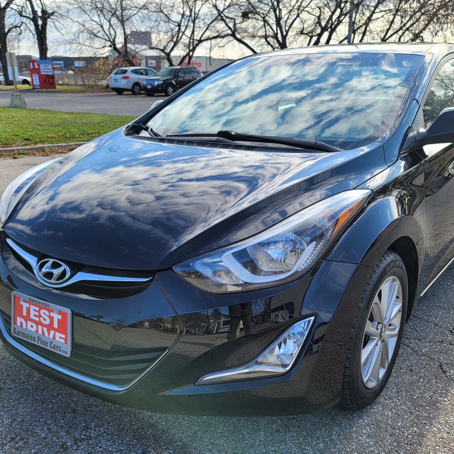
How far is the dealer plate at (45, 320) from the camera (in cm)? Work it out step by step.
Endpoints: (13, 291), (69, 356)
True size ≈ 28.7 cm
Size in the image = √((69 - 13)² + (356 - 291)²) = 86 px
Focal length ≈ 500 px
Distance = focal length · true size / size in the image = 500 · 28.7 / 86 = 166.9 cm
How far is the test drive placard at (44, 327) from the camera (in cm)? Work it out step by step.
Endpoints: (12, 291), (69, 356)
True size ≈ 28.8 cm
Size in the image = √((69 - 12)² + (356 - 291)²) = 86 px
Distance = focal length · true size / size in the image = 500 · 28.8 / 86 = 167.4 cm
